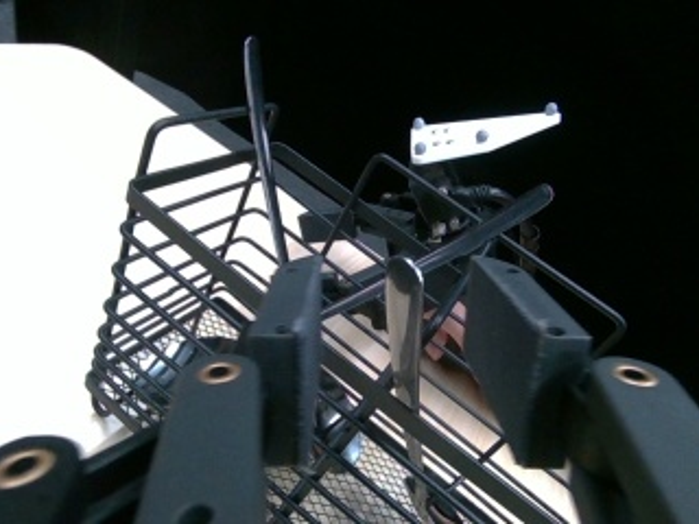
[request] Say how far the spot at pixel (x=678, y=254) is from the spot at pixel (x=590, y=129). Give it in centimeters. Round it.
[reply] I'd say 33 cm.
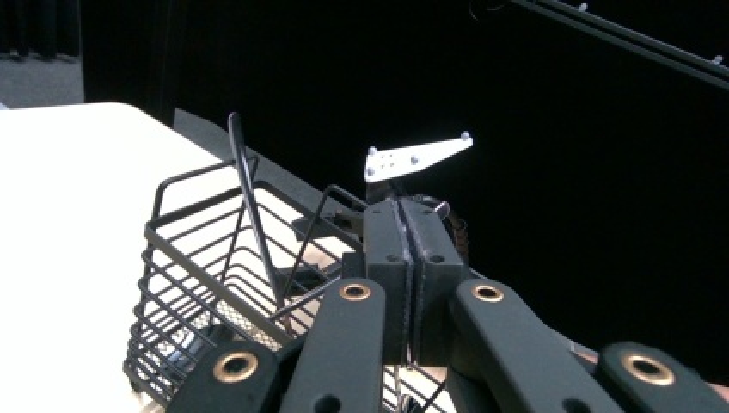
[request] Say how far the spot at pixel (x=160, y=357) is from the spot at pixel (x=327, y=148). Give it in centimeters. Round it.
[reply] I'd say 125 cm.
